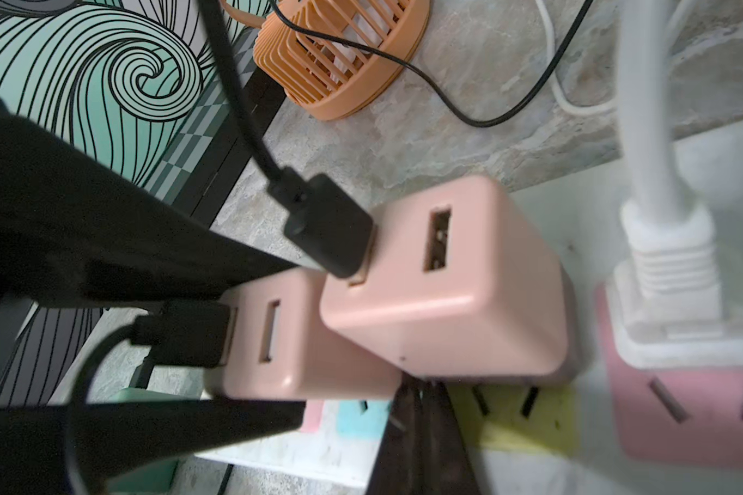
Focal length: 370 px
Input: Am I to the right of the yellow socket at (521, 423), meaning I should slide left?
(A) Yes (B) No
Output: B
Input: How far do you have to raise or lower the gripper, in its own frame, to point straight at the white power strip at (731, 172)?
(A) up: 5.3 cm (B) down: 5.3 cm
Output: A
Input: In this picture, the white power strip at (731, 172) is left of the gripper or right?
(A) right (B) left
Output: A
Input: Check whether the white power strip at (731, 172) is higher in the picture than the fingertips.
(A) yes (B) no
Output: A
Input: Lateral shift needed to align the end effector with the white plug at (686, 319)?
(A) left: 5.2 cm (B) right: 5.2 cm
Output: B
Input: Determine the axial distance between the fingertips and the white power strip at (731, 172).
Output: 2.0 cm.
